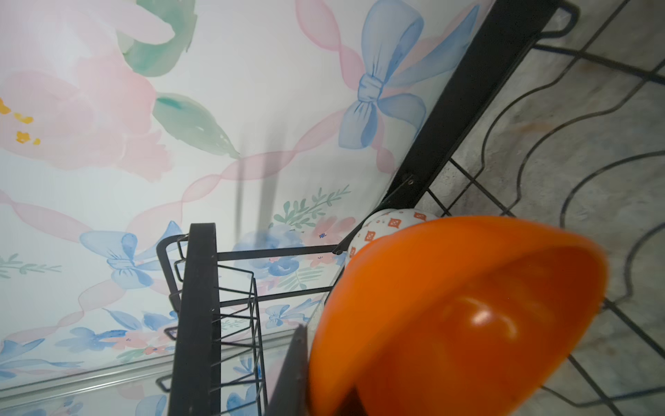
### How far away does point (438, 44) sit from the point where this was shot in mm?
240

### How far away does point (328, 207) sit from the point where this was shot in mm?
373

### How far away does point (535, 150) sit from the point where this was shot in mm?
162

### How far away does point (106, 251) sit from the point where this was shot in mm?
325

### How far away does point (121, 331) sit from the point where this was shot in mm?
478

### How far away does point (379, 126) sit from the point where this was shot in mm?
291

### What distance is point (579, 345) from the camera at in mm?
144

